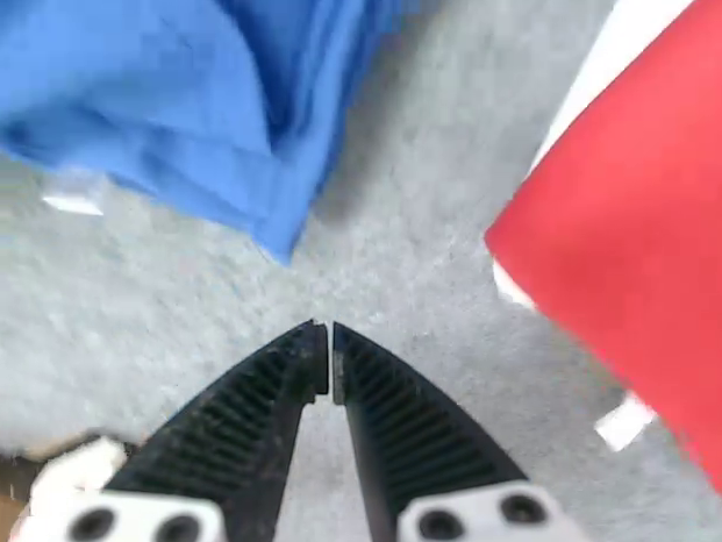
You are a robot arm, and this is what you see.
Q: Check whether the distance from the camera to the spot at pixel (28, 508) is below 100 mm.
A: no
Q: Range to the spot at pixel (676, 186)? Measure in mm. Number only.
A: 128
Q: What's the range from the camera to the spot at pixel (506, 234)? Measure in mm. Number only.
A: 142
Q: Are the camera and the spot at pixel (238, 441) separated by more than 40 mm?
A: yes
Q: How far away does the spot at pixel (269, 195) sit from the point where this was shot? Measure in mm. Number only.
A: 175
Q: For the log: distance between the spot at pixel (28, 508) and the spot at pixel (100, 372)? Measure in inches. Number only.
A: 4.2
